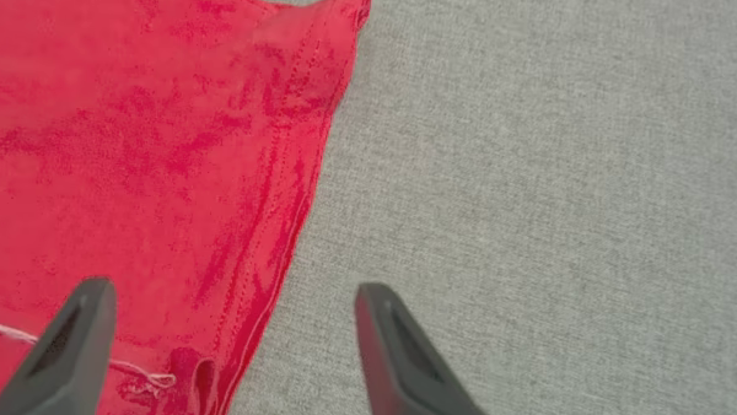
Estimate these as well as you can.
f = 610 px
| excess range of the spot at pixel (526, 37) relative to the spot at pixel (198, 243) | 9.1 centimetres |
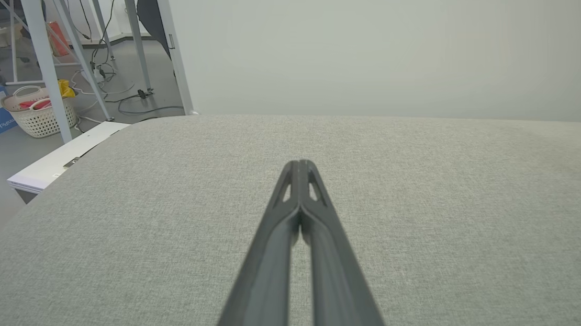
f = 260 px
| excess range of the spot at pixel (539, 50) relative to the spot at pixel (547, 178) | 24.7 centimetres |
